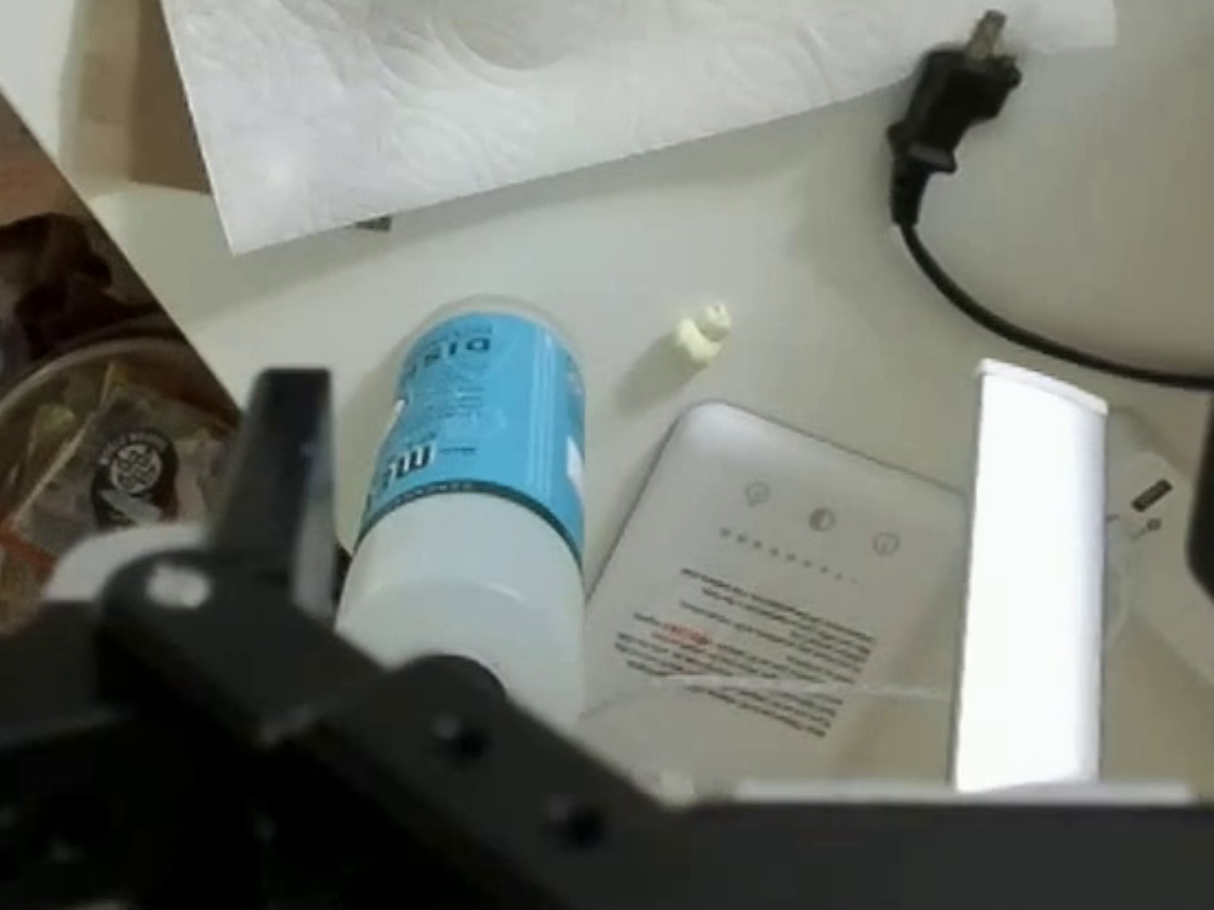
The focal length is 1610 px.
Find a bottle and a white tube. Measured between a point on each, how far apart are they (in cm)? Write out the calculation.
Bottle: pixel (478, 445), depth ≈ 43.5 cm
White tube: pixel (1036, 579), depth ≈ 37.1 cm
Offset in the image plane ≈ 12.9 cm
Depth offset = 43.5 - 37.1 = 6.4 cm
Distance = √(offset in the image plane² + depth offset²) = √(12.9² + 6.4²) = 14.4 cm
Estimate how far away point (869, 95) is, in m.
0.500
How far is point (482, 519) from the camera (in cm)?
40.0
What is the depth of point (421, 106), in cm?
50.7
